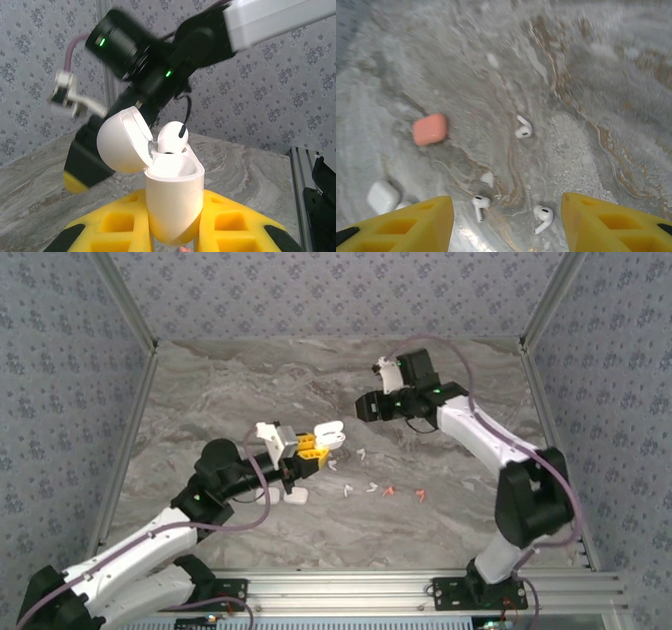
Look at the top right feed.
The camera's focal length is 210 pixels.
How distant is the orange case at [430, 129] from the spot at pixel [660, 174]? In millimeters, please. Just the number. 293
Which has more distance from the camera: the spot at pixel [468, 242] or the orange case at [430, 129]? orange case at [430, 129]
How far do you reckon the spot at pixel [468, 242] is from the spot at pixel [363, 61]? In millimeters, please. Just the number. 471
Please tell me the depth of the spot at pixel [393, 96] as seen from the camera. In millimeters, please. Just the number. 401
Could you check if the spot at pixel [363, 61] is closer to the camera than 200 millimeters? no
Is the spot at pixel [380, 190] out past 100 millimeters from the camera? yes
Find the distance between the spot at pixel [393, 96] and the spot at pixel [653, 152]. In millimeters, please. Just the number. 427
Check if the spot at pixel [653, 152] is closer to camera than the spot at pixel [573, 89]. yes
